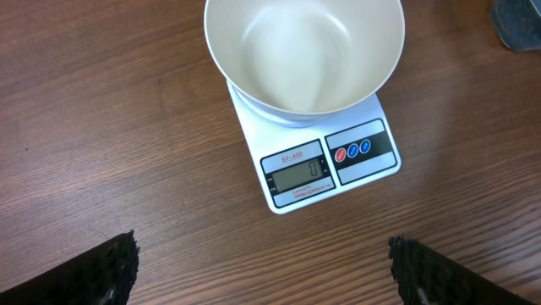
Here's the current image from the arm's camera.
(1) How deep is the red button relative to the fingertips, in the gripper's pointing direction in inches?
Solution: 7.6
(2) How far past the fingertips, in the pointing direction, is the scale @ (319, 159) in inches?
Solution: 7.4
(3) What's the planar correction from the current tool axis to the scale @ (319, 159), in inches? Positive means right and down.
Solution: (+2.0, +2.4)
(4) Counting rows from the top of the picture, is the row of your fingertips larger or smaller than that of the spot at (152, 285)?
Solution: smaller
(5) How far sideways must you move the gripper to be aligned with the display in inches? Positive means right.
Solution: +1.3
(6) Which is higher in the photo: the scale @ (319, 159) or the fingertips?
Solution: the scale @ (319, 159)
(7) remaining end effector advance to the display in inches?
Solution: 7.1
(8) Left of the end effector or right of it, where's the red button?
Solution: right
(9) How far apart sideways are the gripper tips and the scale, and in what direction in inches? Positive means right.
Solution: +2.0
